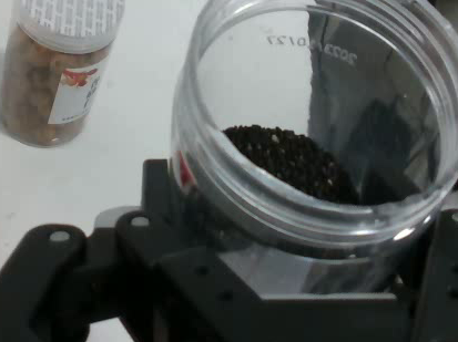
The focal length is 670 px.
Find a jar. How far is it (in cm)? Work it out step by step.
Location: (69, 4)
Endpoints: (8, 44), (106, 59)
Size in pixels = √((106 - 8)² + (59 - 44)²) = 99 px
True size ≈ 6.1 cm
Distance = focal length · true size / size in pixels = 670 · 6.1 / 99 = 41.3 cm
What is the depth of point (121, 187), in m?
0.464
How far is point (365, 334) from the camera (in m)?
0.108
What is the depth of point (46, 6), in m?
0.379
